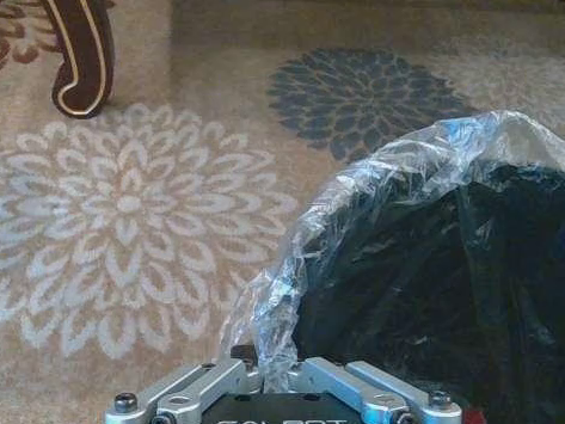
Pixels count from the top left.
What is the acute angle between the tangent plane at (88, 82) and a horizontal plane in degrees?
about 88°
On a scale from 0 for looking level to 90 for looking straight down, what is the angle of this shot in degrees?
about 46°
